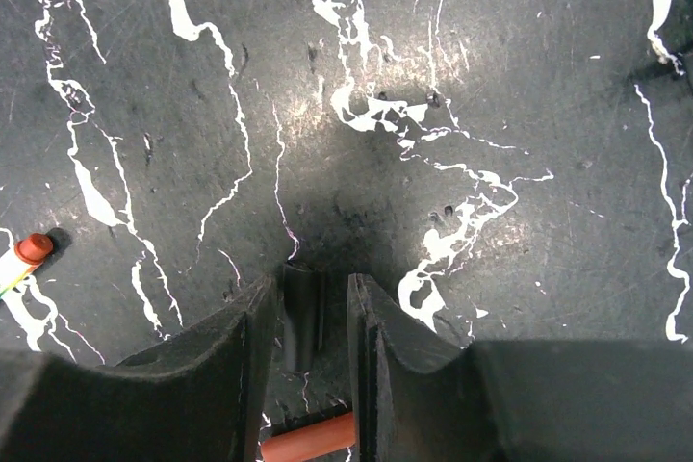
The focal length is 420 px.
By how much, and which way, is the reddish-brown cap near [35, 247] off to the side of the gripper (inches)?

left 3.9

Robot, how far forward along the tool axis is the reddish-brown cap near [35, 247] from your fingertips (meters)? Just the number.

0.012

